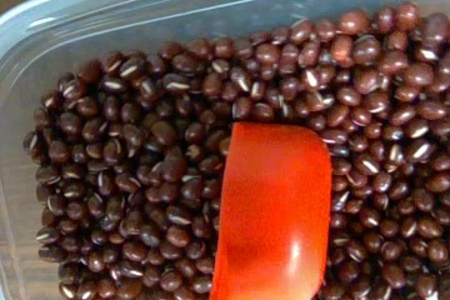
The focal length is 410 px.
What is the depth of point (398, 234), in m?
0.12
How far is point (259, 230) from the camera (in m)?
0.10
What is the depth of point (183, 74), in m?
0.12
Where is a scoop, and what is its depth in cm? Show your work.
Pixel: (275, 184)
Opposite edges: (218, 227), (326, 239)
Size in the image = √((326 − 218)² + (239 − 227)²) = 109 px
Real size ≈ 3.0 cm
Depth = focal length × real size ÷ size in the image = 410 × 3.0 ÷ 109 = 11.3 cm
